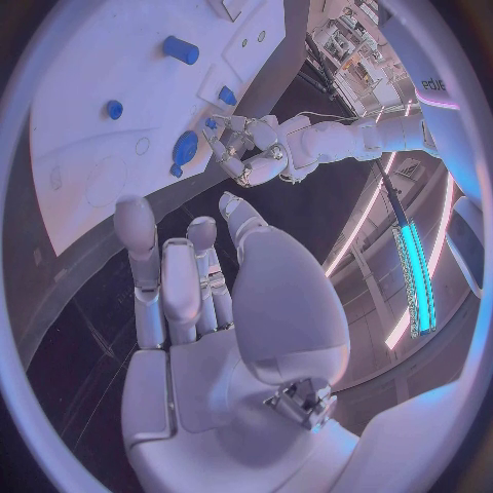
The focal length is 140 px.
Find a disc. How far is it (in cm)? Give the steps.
Position in the image: (185, 151)
Edge pixels: (177, 165), (193, 132)
Size in the image = sqrt((193 - 177)^2 + (165 - 132)^2) = 37 px
Physical size: about 6.2 cm
Depth = focal length * physical size / size in the image = 140 * 6.2 / 37 = 23.5 cm
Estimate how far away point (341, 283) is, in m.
2.307
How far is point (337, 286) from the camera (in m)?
2.369
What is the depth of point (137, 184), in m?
0.188
